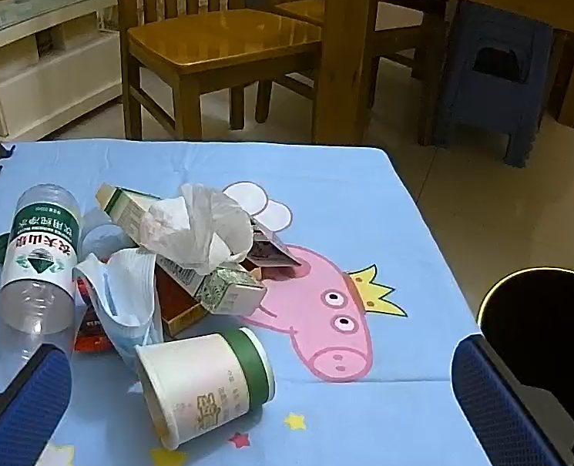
Is point (493,274) set back farther from the camera than point (492,374)?
Yep.
closer one? point (313,334) / point (99,84)
Point (313,334).
Camera-to-point (240,332) range?
Roughly 28.7 cm.
Quick sanity check: point (261,159) more than 30 cm out from the camera?
Yep.
Depth estimate for point (55,1), please.
Roughly 130.1 cm.
